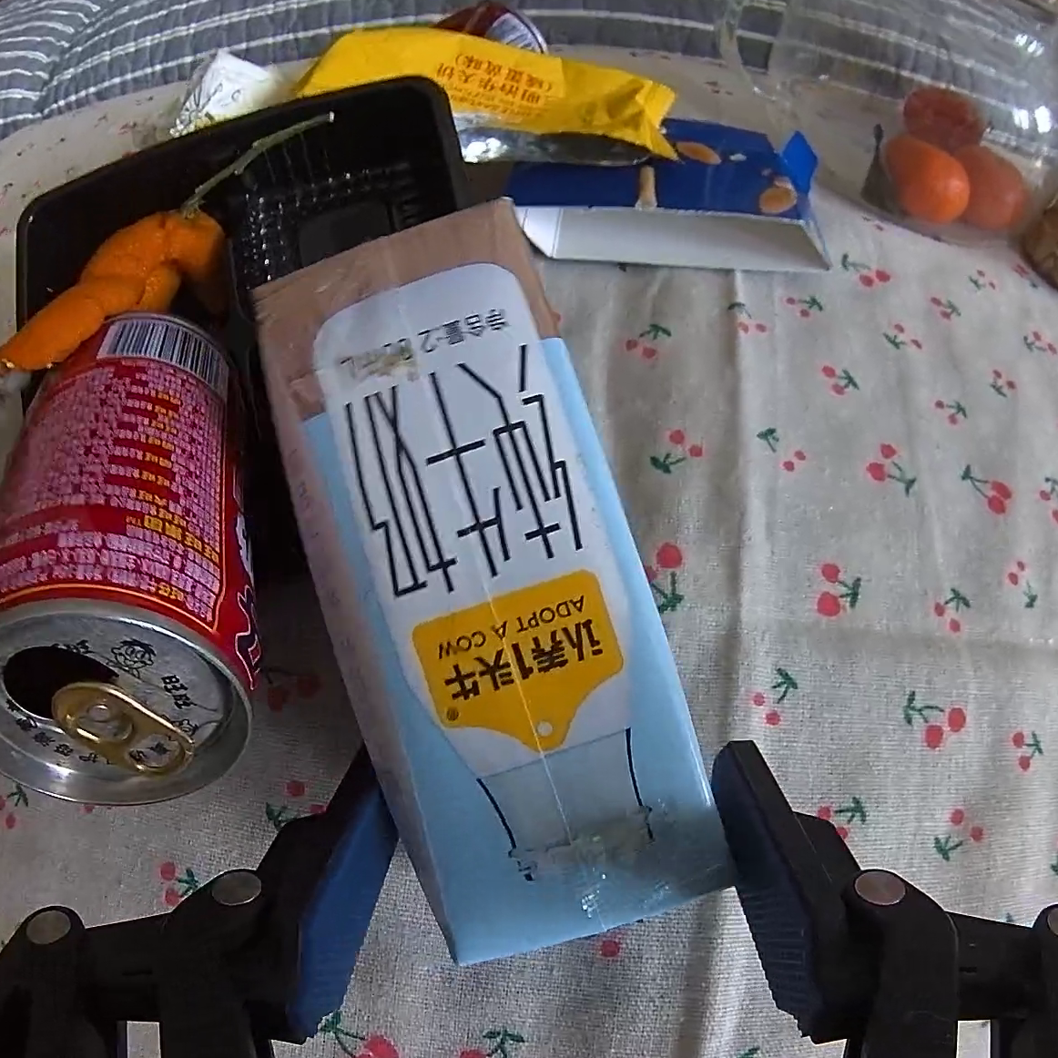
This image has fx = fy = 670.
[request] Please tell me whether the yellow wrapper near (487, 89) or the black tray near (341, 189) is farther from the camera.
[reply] the yellow wrapper
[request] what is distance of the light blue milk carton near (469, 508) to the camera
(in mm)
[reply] roughly 90 mm
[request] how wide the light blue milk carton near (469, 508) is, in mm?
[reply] roughly 45 mm
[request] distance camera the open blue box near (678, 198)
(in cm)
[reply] roughly 17.4 cm
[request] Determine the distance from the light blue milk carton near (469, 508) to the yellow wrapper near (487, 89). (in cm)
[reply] roughly 16.8 cm
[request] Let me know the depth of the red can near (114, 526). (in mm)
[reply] roughly 73 mm
